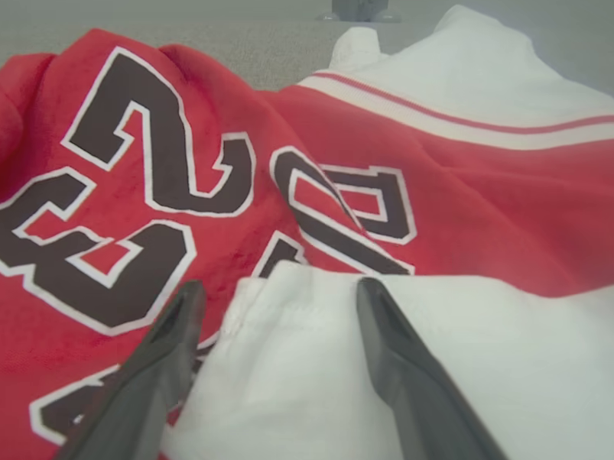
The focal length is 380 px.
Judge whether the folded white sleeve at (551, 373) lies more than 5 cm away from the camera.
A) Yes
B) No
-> A)
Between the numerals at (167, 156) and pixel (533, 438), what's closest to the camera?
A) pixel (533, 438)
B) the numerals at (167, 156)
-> A)
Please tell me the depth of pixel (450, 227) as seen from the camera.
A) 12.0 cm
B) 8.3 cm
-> A)
